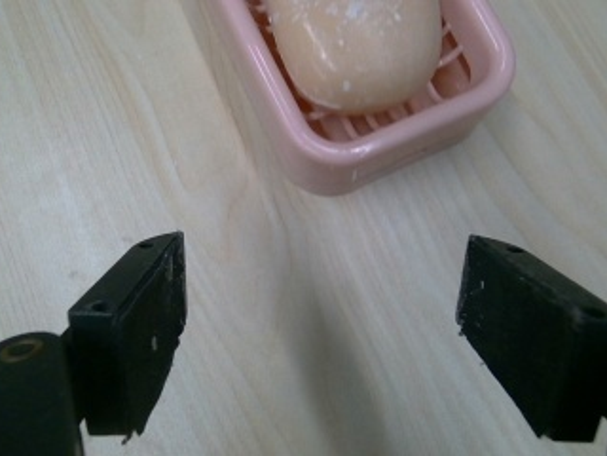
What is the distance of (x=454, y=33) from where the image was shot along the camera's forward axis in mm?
155

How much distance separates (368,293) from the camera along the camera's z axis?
0.16 metres

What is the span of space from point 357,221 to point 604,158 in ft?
0.35

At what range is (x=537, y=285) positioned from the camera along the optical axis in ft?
0.24

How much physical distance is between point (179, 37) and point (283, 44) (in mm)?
63

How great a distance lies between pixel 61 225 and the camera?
0.16 metres

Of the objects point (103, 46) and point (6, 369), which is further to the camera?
point (103, 46)

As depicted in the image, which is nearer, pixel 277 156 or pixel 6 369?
pixel 6 369

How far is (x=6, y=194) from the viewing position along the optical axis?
0.16 meters

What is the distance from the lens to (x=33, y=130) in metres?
0.16

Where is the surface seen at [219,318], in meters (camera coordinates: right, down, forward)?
(-0.032, 0.034, 0.154)

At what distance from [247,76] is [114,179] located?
0.07m

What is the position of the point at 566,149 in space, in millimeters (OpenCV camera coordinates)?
(108, -32, 174)

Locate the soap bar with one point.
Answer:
(355, 48)

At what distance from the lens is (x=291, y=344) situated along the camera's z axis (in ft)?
0.50

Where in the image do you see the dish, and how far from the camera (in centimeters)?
(410, 133), 13.6 centimeters

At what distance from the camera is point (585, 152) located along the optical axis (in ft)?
0.57

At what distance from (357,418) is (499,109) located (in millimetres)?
137

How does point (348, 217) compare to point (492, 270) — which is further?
point (348, 217)
